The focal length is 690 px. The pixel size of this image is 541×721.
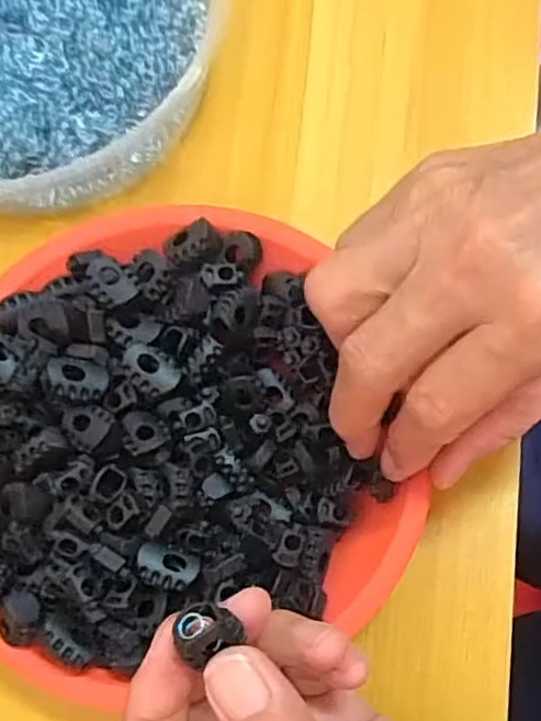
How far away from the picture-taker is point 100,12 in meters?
0.34

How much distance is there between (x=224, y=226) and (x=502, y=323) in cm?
14.1

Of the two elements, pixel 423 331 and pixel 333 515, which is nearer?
pixel 423 331

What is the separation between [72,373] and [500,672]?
0.20m

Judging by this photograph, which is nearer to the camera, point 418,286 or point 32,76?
point 418,286

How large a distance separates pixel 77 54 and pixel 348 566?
0.803 ft

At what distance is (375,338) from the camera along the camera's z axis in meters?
0.22

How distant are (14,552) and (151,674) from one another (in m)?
0.10

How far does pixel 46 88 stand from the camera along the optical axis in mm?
338

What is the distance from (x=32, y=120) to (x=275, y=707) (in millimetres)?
270

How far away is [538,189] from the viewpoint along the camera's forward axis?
21.5 cm

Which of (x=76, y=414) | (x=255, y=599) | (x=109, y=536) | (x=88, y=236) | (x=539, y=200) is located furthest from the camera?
(x=88, y=236)

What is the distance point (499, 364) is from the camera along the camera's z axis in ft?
0.66

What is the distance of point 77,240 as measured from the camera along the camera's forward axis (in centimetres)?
31.2

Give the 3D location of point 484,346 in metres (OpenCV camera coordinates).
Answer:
(0.063, -0.003, 0.203)

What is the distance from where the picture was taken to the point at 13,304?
0.30 metres

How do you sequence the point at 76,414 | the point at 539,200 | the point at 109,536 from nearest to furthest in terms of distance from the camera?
the point at 539,200 < the point at 109,536 < the point at 76,414

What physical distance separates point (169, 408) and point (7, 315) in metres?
0.08

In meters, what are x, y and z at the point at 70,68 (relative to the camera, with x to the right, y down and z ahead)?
(-0.081, -0.116, 0.341)

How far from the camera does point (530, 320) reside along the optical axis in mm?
195

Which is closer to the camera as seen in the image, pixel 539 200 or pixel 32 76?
pixel 539 200

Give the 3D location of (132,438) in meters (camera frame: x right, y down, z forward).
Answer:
(-0.050, 0.032, 0.268)

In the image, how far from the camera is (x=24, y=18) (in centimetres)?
34.3
